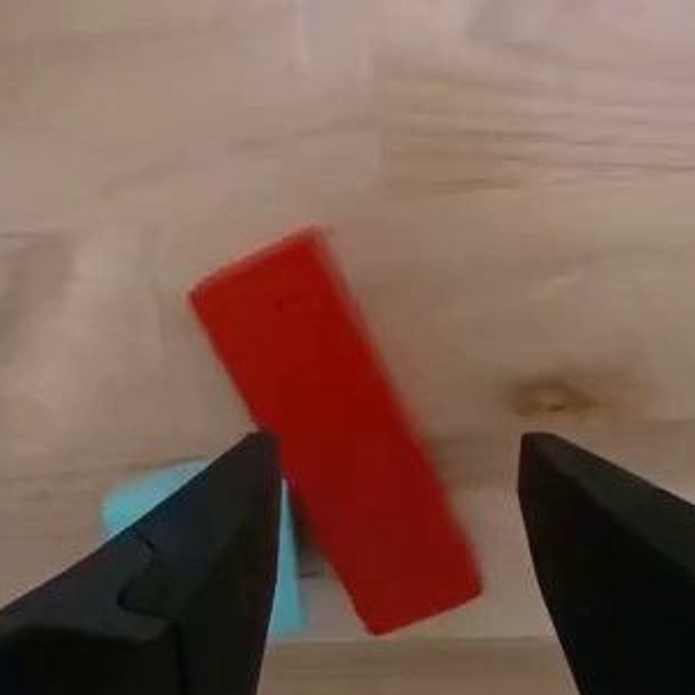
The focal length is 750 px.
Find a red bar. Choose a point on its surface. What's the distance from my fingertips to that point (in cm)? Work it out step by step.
Where the fingertips would meet: pixel (393, 470), depth ≈ 11.0 cm
Red bar: pixel (331, 430), depth ≈ 13.7 cm
Forward = object depth - fingertip depth = 13.7 - 11.0 = 2.7 cm
Right of the fingertips ≈ -0.9 cm
Down from the fingertips ≈ -0.3 cm
Straight-line distance = √(forward² + right² + down²) = √(2.7² + (-0.9)² + (-0.3)²) = 2.9 cm
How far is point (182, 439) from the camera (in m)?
0.15
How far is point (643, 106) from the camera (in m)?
0.13
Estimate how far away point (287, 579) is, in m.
0.15
